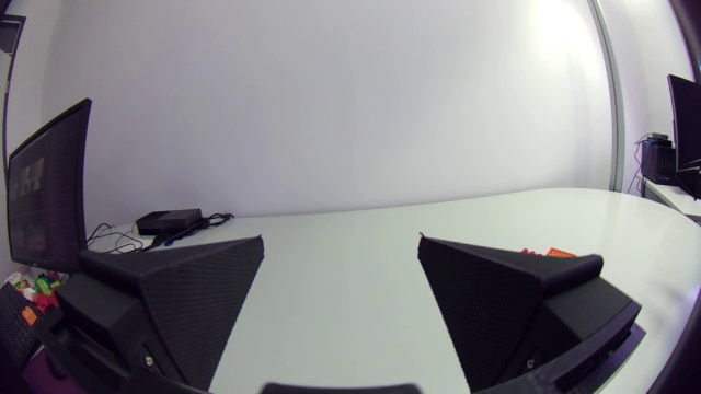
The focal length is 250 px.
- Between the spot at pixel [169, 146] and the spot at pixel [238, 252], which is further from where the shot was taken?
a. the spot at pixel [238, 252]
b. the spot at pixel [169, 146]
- b
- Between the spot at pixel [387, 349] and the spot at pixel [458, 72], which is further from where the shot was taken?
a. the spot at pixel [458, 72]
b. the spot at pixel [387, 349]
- a
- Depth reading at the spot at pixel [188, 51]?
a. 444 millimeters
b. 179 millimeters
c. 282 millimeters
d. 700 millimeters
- d
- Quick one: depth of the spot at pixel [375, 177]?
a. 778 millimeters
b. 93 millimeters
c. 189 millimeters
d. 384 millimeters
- a
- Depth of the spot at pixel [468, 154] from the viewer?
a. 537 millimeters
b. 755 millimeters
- b
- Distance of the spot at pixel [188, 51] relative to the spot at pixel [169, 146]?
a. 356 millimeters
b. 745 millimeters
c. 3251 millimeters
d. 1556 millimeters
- a
